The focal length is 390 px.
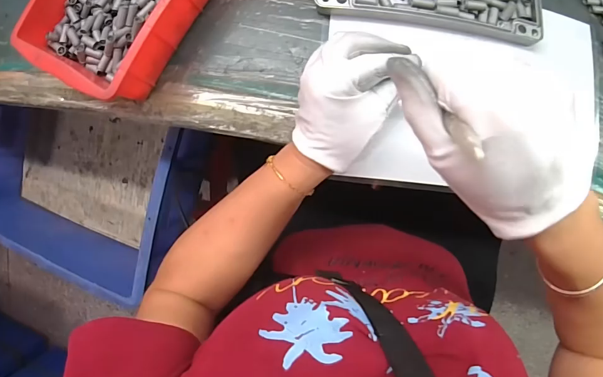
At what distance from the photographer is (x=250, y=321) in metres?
0.226

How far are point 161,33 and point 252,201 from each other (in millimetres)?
178

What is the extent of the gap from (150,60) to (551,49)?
402mm

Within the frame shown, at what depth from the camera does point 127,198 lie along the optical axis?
758 millimetres

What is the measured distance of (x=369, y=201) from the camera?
3.355 ft

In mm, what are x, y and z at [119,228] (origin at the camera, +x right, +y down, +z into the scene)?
(-392, 78, 761)

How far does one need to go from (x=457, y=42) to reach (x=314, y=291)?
0.898 feet

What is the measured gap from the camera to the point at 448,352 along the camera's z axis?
20.9 centimetres

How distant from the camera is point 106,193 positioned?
76.4 cm

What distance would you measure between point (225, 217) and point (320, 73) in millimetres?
147

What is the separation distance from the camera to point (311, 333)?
0.210 meters

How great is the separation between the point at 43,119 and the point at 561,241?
1.018 metres

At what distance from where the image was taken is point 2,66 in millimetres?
394

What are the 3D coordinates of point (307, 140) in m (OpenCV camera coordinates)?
(0.004, -0.038, 0.301)

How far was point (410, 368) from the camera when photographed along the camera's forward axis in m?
0.205

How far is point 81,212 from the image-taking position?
77.5 cm

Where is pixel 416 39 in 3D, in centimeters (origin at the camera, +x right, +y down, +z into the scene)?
(10.9, -14.6, 34.2)
